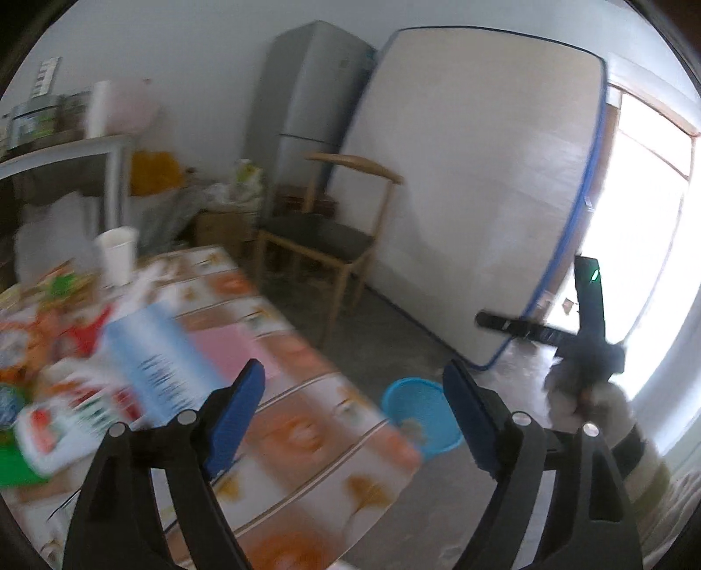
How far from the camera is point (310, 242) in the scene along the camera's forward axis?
35.22 inches

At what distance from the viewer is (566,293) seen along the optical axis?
237.4 centimetres

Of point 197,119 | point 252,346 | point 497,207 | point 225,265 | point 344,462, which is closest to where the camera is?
point 344,462

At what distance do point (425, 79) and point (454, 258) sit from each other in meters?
1.06

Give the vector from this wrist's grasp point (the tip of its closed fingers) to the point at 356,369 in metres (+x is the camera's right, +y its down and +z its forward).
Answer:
(0.023, 0.248, 0.865)

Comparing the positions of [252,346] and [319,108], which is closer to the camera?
[252,346]

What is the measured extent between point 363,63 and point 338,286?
1654 mm

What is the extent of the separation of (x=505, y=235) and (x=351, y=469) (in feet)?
3.75

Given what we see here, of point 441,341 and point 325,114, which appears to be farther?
point 325,114

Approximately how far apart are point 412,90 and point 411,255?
98.8 cm

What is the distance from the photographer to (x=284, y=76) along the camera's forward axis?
1283 millimetres

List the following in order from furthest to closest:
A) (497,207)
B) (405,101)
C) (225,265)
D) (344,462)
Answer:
(405,101)
(497,207)
(225,265)
(344,462)

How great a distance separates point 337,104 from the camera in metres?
1.48

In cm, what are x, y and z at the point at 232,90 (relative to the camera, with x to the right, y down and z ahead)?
(-87.5, -152.1, 142.3)

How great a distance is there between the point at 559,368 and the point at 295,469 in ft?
0.85

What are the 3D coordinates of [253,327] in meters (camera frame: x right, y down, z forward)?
(-0.138, 0.046, 0.364)

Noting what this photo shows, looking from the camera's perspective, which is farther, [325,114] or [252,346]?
[325,114]

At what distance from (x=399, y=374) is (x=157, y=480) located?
984mm

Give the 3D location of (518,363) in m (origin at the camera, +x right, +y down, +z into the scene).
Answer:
(0.994, 0.402, 1.334)

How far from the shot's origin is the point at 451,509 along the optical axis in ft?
1.87

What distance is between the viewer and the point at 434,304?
51.67 inches

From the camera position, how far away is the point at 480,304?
3.801 feet

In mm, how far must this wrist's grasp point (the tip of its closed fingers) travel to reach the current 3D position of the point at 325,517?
159

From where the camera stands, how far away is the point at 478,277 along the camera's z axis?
1.14m

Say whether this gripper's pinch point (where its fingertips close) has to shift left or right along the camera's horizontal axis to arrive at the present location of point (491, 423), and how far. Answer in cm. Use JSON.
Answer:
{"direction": "right", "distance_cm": 4.5}

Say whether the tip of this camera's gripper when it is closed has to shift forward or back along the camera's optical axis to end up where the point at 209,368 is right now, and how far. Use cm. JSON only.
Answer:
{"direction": "forward", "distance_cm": 7.0}

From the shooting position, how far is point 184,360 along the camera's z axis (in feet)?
0.61
